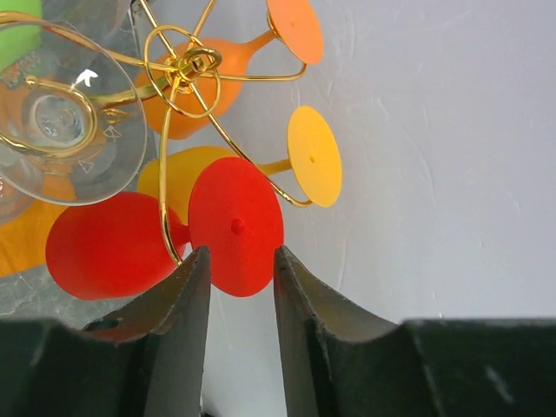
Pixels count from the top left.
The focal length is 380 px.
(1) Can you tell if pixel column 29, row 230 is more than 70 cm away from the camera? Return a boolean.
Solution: False
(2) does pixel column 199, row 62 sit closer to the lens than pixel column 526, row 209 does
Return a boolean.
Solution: True
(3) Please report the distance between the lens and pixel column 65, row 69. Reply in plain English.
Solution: Relative to the camera, pixel column 65, row 69 sits at a depth of 14.2 cm.
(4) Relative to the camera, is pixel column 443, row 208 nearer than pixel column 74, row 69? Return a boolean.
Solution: False
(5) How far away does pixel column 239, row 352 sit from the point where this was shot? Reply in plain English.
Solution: Seen from the camera, pixel column 239, row 352 lies at a depth of 56.8 cm.
